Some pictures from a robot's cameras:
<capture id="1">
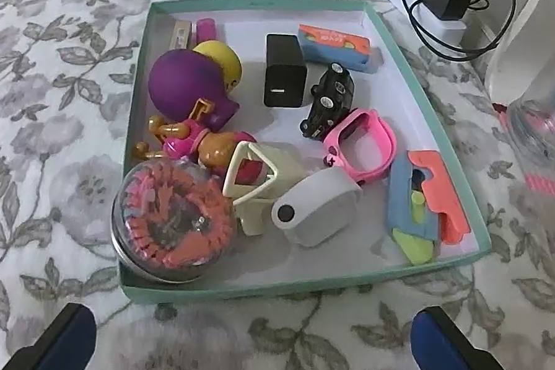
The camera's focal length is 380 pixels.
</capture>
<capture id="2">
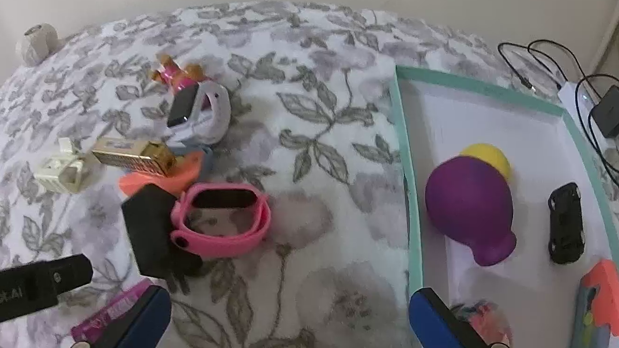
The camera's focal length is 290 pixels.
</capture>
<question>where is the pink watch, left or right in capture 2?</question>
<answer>left</answer>
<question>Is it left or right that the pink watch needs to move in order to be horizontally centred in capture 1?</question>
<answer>left</answer>
